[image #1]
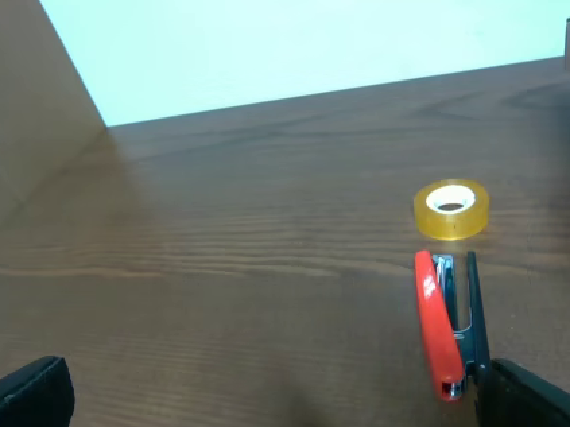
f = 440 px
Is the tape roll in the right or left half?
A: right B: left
A
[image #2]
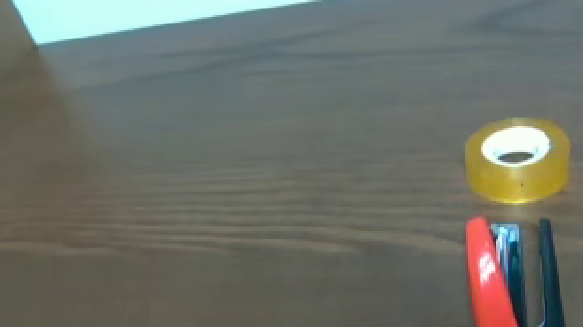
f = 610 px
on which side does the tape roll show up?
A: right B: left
A
